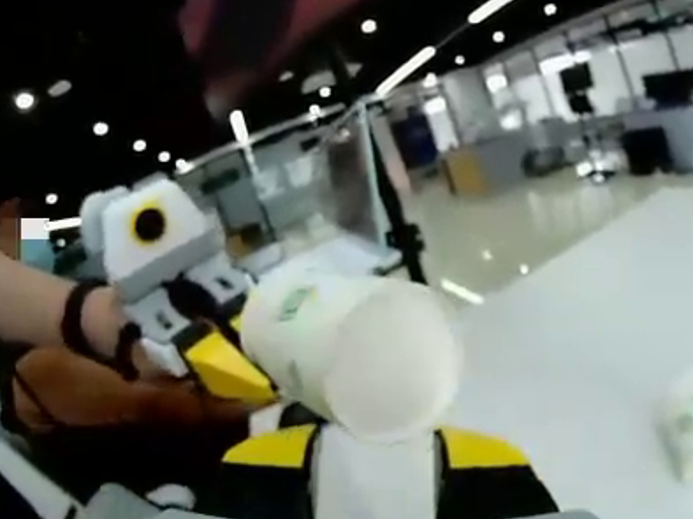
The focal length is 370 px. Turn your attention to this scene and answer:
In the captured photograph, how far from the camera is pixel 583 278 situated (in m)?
0.566

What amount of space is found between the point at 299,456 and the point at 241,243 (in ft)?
18.602

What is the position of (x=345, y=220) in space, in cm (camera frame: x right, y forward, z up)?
(-0.2, 76.3, 7.9)

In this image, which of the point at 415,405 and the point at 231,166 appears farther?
the point at 231,166

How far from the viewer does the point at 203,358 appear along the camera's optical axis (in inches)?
6.44

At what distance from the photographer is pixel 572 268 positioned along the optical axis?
0.616 m

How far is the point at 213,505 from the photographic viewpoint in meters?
0.060

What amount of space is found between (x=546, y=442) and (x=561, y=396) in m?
0.071

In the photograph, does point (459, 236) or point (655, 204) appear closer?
point (655, 204)

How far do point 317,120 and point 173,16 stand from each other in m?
3.318

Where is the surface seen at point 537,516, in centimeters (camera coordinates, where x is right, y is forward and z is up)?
(3.9, 5.7, -5.4)

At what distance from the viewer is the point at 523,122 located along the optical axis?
4.732m

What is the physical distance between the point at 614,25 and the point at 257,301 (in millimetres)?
6097

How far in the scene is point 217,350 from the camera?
167mm

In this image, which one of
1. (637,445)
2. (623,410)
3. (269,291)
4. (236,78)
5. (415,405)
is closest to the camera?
(415,405)

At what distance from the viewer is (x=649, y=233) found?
59.4cm

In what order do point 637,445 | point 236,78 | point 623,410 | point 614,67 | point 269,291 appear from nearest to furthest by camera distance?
point 269,291, point 637,445, point 623,410, point 236,78, point 614,67

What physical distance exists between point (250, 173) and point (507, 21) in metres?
4.573

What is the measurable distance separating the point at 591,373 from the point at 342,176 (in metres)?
0.556

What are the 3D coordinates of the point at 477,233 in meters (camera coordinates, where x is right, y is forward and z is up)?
(1.367, 3.732, 0.281)

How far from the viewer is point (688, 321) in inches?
12.97

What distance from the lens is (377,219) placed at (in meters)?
0.558
